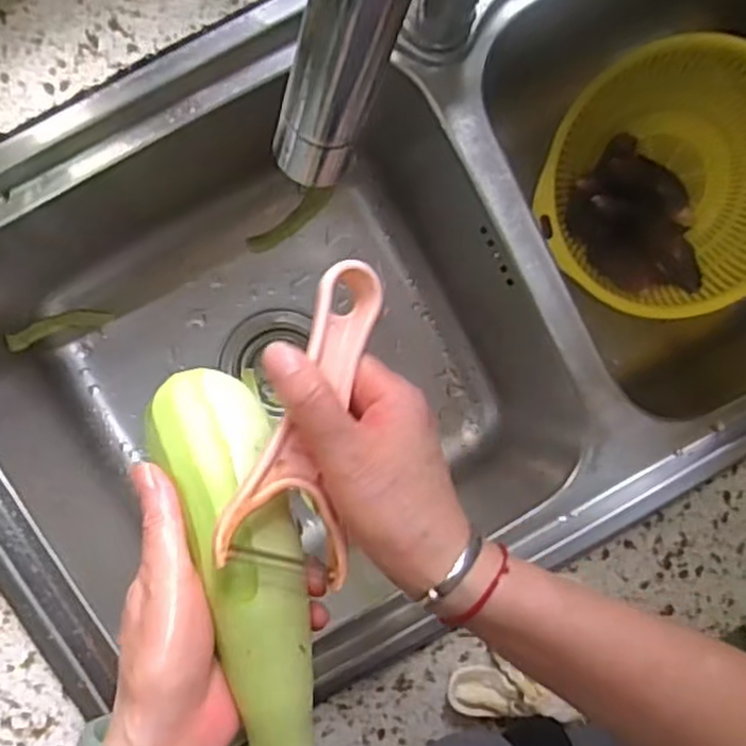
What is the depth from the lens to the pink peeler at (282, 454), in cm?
33.6
